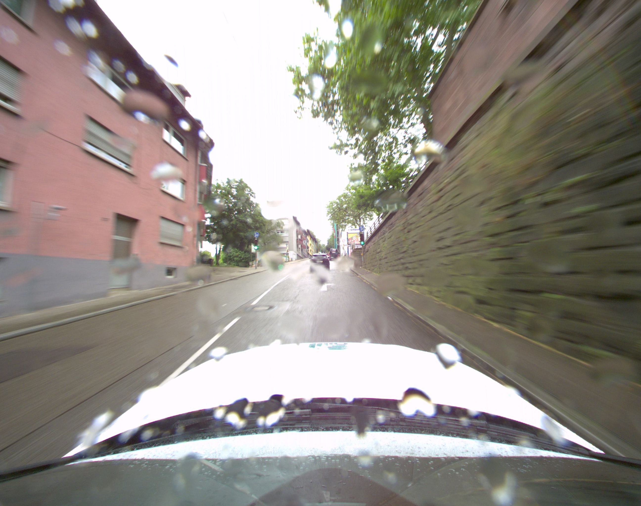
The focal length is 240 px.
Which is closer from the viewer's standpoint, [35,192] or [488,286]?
[488,286]

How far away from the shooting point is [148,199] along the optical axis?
11.7 m

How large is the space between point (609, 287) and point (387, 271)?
10.8m

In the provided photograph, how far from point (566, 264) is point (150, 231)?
14697mm

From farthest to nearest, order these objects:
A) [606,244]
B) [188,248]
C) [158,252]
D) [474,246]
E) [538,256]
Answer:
[188,248]
[158,252]
[474,246]
[538,256]
[606,244]

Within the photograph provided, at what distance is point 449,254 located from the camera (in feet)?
22.3

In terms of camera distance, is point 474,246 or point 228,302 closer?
point 474,246

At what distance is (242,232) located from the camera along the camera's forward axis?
101 feet

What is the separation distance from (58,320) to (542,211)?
10.9 m

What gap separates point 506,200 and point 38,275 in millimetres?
12546

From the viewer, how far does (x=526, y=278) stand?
13.2 feet

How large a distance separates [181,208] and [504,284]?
15801 millimetres

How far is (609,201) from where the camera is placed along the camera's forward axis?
298cm

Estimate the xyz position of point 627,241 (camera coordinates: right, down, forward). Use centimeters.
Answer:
(346, -12, 275)

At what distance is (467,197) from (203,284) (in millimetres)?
13028

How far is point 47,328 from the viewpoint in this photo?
5.78 metres

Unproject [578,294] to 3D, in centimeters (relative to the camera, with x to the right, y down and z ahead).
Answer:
(335, 56, 317)

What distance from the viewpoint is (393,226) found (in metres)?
13.4

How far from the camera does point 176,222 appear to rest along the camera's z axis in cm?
1400

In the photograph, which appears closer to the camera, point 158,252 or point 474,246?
point 474,246

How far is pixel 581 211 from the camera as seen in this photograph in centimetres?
330

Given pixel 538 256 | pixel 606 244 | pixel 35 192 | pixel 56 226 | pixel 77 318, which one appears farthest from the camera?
pixel 56 226

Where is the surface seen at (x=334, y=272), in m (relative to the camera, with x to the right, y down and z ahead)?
(0.82, 1.76, 20.55)
